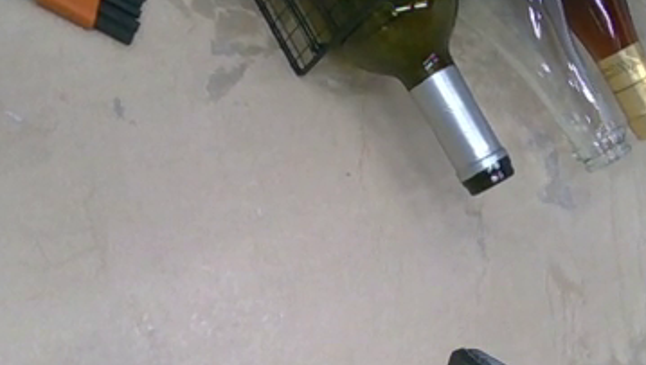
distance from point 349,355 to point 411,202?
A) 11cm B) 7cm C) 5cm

A)

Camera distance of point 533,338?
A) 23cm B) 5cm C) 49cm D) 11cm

C)

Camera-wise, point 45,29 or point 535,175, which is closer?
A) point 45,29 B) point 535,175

A)

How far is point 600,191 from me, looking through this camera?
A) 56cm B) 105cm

A)

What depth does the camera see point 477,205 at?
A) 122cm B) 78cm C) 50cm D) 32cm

C)

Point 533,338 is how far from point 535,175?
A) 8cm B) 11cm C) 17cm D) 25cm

B)

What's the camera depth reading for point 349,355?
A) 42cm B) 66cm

A)

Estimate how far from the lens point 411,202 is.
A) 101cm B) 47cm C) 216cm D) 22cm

B)

